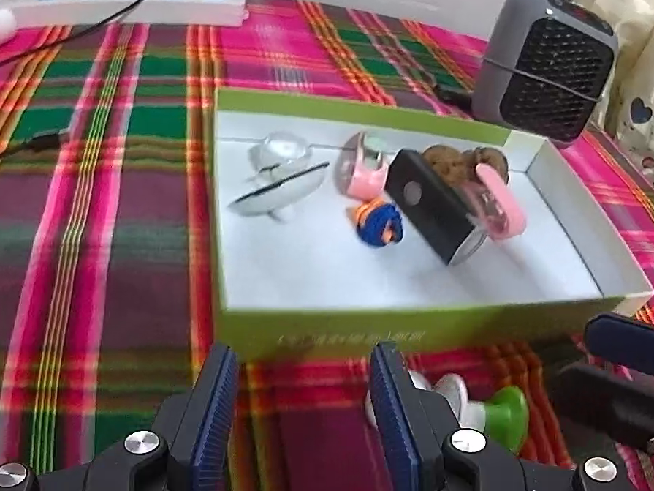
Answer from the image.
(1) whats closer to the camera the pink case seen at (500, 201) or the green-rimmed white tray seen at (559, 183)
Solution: the pink case
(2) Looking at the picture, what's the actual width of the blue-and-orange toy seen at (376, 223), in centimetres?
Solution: around 2.4 centimetres
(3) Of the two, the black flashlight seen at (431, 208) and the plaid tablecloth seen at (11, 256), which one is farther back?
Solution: the black flashlight
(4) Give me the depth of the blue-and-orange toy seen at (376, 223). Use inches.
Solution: around 8.5 inches
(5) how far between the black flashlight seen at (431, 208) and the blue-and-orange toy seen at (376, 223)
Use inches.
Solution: around 1.4 inches
